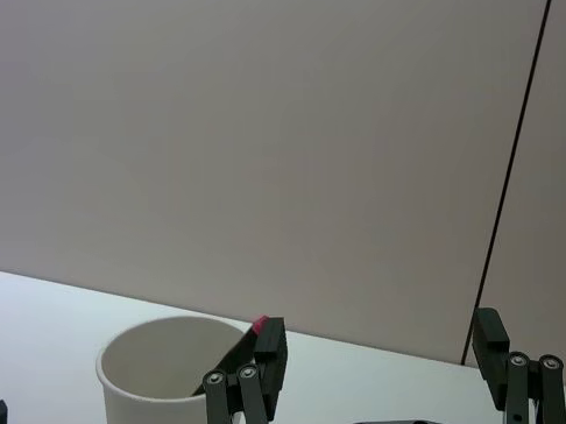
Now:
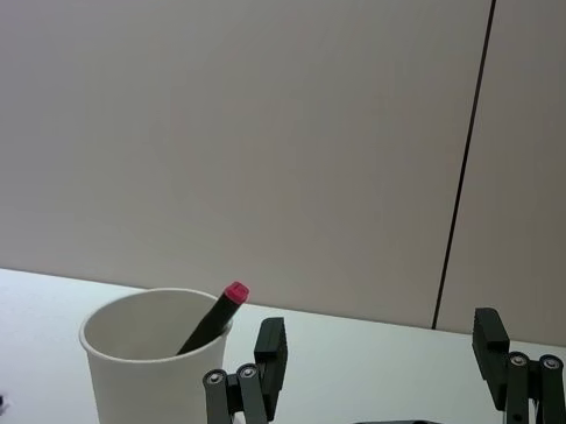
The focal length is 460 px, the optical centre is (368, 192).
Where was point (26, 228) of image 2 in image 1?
[49, 238]
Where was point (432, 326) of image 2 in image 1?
[461, 362]
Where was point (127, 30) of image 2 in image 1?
[162, 43]
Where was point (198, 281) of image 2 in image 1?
[219, 301]
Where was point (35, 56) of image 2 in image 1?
[69, 66]
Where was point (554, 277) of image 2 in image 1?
out of view
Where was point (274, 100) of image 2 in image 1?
[307, 119]
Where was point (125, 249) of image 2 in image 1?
[146, 264]
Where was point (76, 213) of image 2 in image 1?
[99, 225]
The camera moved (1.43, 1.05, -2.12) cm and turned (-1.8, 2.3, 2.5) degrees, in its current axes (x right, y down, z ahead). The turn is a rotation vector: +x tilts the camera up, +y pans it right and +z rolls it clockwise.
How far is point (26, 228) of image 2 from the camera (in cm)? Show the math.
Match in image 1: (49, 238)
Lens distortion: small
Without the rotation = (49, 238) rotated by (1.8, -2.3, -2.5) degrees = (24, 239)
Shift in y = 239 − 228 = 11 px
Pixels from centre = 239 − 192 = 47 px
Depth = (focal length × move down − pixels from centre × move ahead) ÷ shift = (460 × 1.05 − 47 × (-2.12)) ÷ 11 = (483 − (-99.64)) ÷ 11 = 582.64 ÷ 11 = 53.0 cm
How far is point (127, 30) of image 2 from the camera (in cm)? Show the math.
Match in image 1: (162, 43)
Lens distortion: small
Without the rotation = (162, 43) rotated by (1.8, -2.3, -2.5) degrees = (130, 34)
Shift in y = 34 − 30 = 4 px, too small to triangulate
Estimated depth ≈ 46.2 cm
